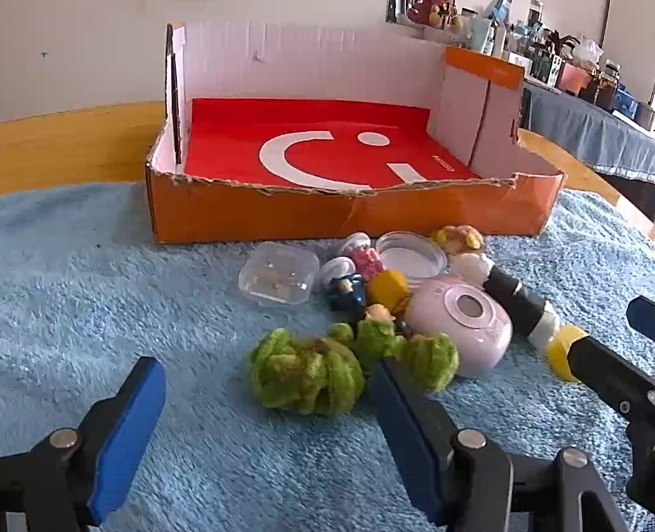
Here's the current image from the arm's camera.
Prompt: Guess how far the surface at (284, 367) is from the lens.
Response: roughly 0.125 metres

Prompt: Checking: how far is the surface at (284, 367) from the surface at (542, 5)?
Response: roughly 1.741 metres

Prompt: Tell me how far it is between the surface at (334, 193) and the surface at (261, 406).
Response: roughly 0.103 metres

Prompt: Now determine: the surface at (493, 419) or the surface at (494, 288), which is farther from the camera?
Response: the surface at (494, 288)

